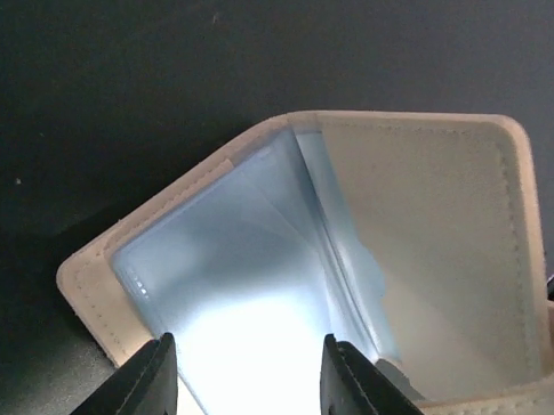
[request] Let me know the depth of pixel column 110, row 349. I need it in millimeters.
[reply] 109
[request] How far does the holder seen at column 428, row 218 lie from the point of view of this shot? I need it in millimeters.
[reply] 98
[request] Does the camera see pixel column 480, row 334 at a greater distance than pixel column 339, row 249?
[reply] no
